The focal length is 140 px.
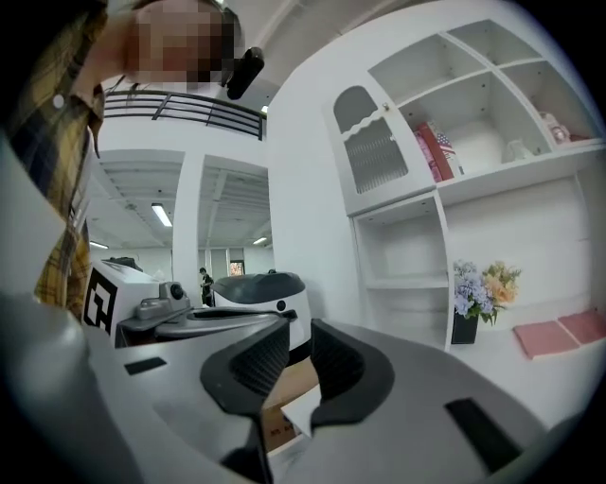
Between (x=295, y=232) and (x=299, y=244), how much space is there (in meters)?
0.12

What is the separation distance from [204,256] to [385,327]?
227.12 inches

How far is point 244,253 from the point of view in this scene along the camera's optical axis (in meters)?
5.19

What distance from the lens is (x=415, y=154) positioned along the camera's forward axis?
30.0 cm

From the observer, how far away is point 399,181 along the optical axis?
34.9 cm

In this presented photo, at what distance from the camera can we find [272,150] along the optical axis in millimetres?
1612

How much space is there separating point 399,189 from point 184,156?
6.053ft

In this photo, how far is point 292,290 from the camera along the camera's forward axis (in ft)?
2.43

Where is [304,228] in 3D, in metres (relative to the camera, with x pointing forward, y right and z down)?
(1.116, 0.007, -0.136)

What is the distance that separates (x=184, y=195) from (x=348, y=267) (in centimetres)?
150.0

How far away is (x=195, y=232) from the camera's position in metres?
1.09

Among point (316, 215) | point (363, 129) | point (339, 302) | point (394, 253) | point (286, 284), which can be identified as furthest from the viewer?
point (316, 215)

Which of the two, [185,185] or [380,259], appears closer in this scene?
[380,259]

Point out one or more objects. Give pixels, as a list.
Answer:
- cardboard box [284, 397]

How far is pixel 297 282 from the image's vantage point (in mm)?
805

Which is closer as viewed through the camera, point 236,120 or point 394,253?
point 394,253

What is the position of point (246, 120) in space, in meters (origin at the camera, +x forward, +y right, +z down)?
(1.701, -0.876, -1.933)

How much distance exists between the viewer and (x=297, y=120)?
3.858 ft
